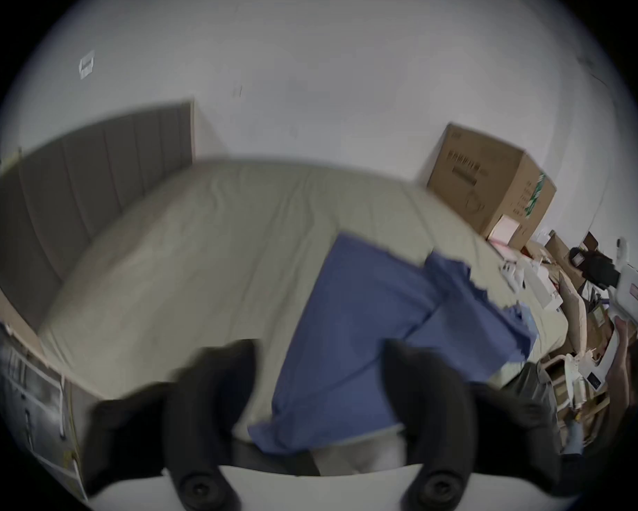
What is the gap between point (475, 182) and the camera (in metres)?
0.765

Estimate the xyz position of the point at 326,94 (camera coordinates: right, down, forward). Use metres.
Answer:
(0.037, -0.840, 0.809)

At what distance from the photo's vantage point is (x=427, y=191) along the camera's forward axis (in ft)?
3.571

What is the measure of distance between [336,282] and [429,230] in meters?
0.471

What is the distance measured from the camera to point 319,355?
0.255 m

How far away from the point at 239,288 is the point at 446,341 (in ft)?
1.260

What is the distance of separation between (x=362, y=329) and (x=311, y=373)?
11.0 centimetres

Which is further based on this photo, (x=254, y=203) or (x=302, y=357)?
(x=254, y=203)

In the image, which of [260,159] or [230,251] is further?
[260,159]

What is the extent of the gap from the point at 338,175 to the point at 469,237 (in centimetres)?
67.3

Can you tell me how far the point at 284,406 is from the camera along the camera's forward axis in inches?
7.63

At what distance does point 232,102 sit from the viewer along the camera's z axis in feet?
2.547

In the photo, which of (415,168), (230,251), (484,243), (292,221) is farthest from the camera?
(415,168)

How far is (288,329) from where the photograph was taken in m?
0.281

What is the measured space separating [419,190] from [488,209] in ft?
1.411

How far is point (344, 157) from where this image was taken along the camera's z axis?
1.057m

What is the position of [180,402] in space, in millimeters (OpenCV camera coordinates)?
(-48, 50, 44)

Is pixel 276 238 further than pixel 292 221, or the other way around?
pixel 292 221

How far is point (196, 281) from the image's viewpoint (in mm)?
310

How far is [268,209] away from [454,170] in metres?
1.078

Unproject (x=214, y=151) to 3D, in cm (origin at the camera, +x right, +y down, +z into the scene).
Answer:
(-60.0, -59.9, 94.0)

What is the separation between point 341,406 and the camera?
0.661 ft

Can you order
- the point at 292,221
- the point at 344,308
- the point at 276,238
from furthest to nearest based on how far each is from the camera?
the point at 292,221, the point at 276,238, the point at 344,308
